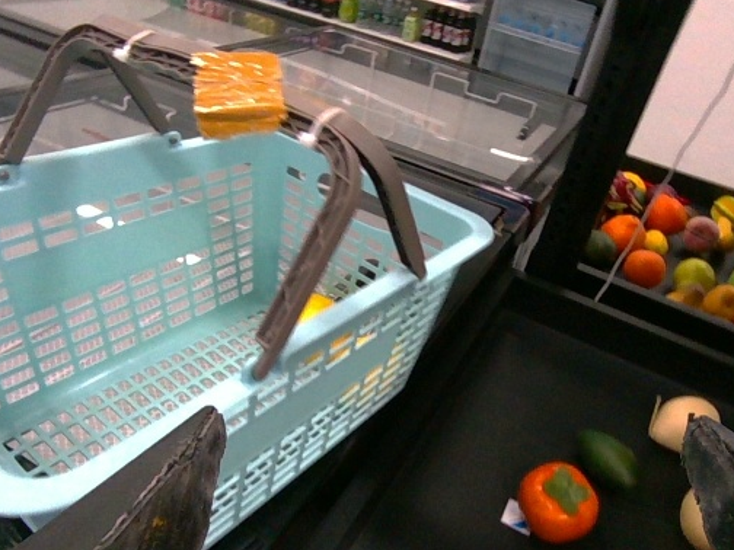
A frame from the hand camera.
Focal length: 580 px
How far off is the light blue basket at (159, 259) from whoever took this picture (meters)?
It's roughly 0.553 m from the lens.
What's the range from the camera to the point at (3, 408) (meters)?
Looks like 0.480 m.
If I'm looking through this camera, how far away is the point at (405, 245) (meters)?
Somewhere near 0.365 m.
